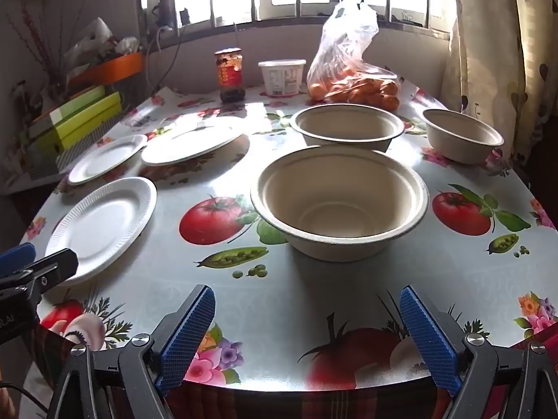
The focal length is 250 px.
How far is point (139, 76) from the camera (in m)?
0.637
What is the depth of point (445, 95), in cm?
65.5
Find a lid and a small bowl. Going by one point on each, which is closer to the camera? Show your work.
Lid: at (277, 61), depth ≈ 50.8 cm
Small bowl: at (338, 203), depth ≈ 22.9 cm
Depths: 22.9 < 50.8
Answer: small bowl
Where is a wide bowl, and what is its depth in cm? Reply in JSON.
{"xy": [449, 139], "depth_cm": 25.8}
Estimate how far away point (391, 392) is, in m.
0.103
